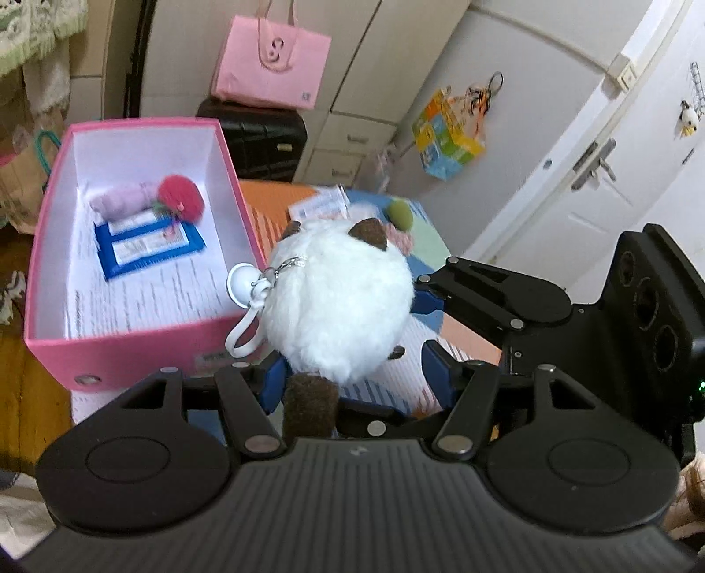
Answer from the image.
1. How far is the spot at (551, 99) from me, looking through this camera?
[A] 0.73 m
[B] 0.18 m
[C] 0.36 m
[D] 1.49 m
[A]
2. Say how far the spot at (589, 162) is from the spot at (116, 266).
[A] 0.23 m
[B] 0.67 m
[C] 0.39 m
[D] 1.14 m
[D]
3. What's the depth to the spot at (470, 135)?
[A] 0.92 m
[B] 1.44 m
[A]
